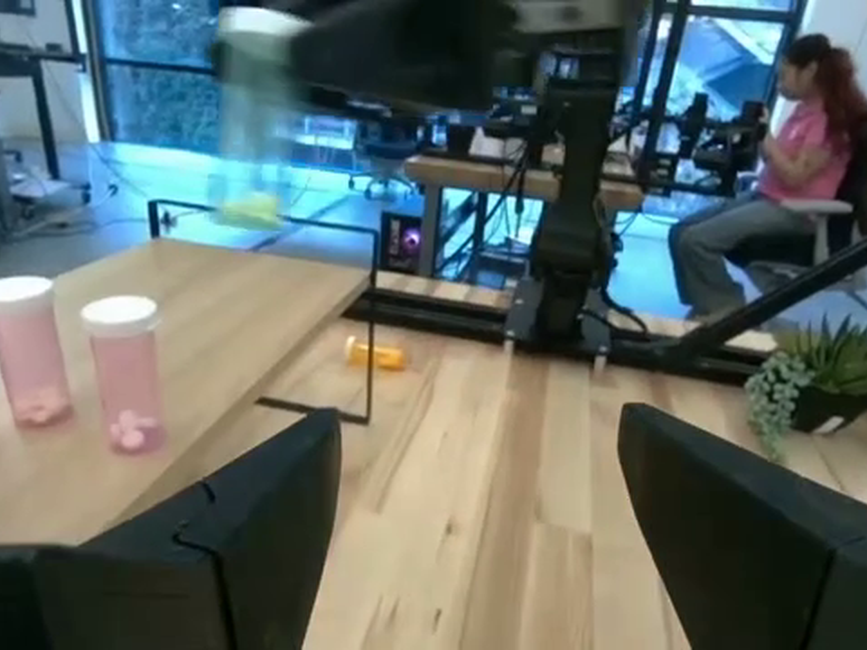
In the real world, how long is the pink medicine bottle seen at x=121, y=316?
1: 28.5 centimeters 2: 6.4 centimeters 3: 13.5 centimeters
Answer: 2
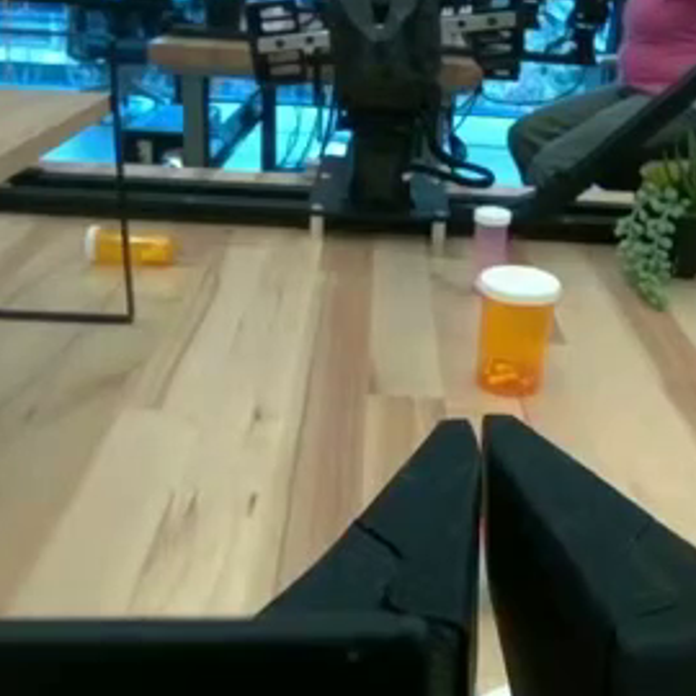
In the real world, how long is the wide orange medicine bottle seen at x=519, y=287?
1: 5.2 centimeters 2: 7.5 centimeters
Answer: 2
